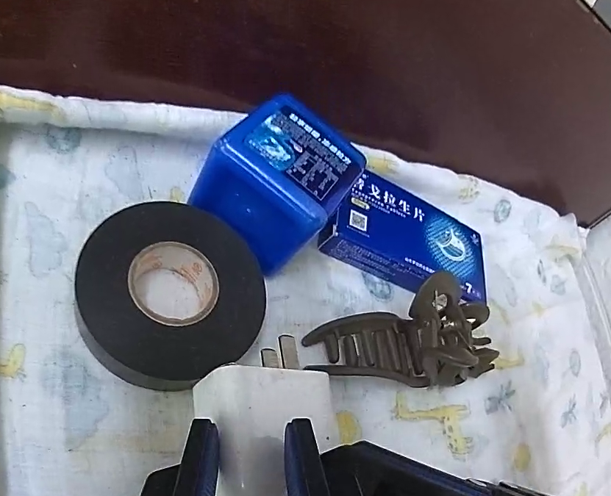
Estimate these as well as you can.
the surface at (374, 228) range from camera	23 cm
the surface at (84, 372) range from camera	15 cm
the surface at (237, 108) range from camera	21 cm
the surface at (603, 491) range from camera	26 cm
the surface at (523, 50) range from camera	20 cm
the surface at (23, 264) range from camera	15 cm
